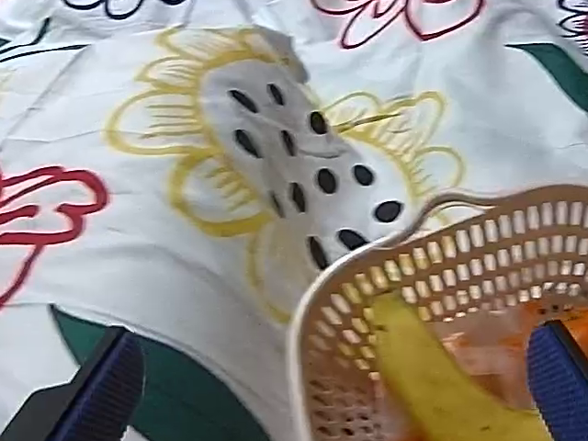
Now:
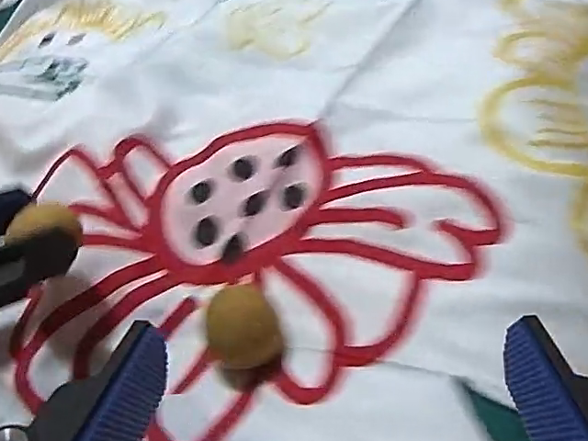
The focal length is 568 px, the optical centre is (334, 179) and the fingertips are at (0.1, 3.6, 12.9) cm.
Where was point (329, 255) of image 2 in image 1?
out of view
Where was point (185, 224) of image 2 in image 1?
out of view
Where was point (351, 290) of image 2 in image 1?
out of view
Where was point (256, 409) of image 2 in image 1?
out of view
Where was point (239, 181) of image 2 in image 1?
out of view
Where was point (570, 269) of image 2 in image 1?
[156, 221]
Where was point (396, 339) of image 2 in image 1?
[16, 288]
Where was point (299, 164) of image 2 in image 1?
out of view
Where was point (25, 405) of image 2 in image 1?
out of view
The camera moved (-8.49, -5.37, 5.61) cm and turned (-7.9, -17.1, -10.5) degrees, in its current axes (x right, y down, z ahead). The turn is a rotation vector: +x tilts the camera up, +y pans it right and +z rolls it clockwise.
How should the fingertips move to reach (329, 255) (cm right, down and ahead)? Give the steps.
Same point in image 1: out of view, so can't triangulate
Estimated depth ≈ 20.8 cm
Right of the camera = (x - centre x) * depth / focal length = (329 - 334) * 20.8 / 568 = -0.2 cm
Down from the camera = (y - centre y) * depth / focal length = (255 - 179) * 20.8 / 568 = 2.8 cm
From the fingertips = (right, down, depth) - fingertips = (-0.2, 2.8, 20.8) - (0.1, 3.6, 12.9) = (-0.3, -0.8, 7.9) cm
Between the fingers? no
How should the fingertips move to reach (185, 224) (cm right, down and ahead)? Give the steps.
Same point in image 1: out of view, so can't triangulate
Estimated depth ≈ 23.0 cm
Right of the camera ≈ -6.2 cm
Down from the camera ≈ 1.9 cm
From the fingertips = (right, down, depth) - fingertips = (-6.2, 1.9, 23.0) - (0.1, 3.6, 12.9) = (-6.3, -1.7, 10.1) cm
Between the fingers? no
